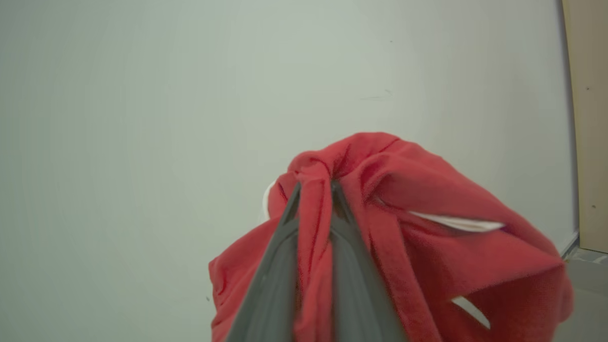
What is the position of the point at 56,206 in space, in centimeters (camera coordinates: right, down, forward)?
(-32.7, 4.7, 31.7)

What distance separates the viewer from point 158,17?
0.364 m

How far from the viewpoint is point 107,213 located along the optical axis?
33.9 centimetres

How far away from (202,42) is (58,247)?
1.155 ft

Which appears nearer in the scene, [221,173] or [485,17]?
[221,173]

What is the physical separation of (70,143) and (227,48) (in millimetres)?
261

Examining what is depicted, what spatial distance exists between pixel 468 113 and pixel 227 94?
1.997ft

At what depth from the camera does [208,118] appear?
1.291ft

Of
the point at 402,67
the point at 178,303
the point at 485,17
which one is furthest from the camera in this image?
the point at 485,17

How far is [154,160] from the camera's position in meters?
0.364

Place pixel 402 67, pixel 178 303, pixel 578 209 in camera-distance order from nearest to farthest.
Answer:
pixel 178 303, pixel 402 67, pixel 578 209

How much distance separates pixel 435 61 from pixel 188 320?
2.431ft

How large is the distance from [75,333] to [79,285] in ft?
0.224

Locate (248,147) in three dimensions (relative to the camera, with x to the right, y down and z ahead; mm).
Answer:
(-93, -39, 419)

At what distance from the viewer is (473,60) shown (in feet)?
2.110

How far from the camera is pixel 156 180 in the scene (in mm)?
364

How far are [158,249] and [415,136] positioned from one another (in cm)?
55.5

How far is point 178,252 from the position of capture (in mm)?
373

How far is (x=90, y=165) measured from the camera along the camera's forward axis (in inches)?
13.11

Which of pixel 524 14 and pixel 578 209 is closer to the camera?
pixel 524 14

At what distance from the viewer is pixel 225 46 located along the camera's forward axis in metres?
0.400

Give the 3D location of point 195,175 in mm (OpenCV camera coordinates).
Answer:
(-168, 8, 386)

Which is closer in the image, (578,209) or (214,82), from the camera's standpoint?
(214,82)
